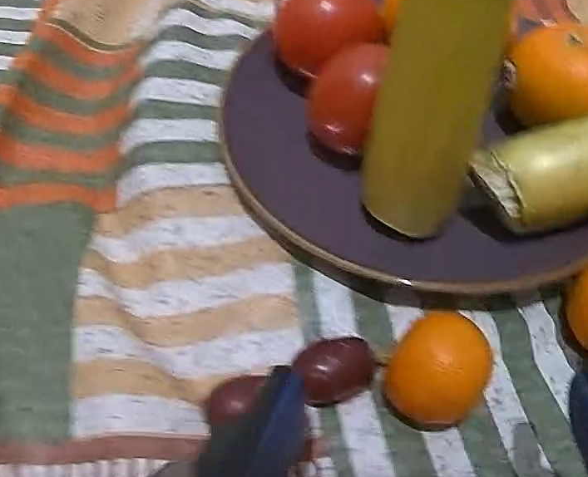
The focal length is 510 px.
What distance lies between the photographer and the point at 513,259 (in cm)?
16.4

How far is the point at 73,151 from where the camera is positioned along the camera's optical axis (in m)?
0.224

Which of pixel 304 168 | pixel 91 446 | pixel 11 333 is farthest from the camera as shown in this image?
pixel 304 168

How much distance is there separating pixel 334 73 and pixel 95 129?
0.123 m

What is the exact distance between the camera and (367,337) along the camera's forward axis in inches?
6.43

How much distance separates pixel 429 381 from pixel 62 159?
185mm

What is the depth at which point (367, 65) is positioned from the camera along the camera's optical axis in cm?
18.1

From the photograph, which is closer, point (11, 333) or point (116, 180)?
point (11, 333)

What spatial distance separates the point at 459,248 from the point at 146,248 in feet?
0.375

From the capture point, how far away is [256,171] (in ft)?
0.620

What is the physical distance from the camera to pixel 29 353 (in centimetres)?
15.7

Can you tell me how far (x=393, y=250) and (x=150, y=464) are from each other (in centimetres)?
10.5

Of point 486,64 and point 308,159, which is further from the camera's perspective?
point 308,159

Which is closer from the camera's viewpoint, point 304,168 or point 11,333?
point 11,333

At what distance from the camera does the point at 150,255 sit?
185mm

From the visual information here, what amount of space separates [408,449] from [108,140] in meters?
0.182

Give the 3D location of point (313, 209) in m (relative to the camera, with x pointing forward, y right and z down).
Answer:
(0.181, 0.007, -0.010)

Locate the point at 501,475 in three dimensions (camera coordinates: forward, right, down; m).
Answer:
(0.130, 0.057, 0.071)

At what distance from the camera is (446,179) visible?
0.522ft

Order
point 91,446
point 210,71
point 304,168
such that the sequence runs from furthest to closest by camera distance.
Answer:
point 210,71 → point 304,168 → point 91,446

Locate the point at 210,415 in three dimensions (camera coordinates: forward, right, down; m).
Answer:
(0.143, -0.026, 0.051)

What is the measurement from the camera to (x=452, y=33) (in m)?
0.134

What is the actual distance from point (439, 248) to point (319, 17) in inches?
4.28
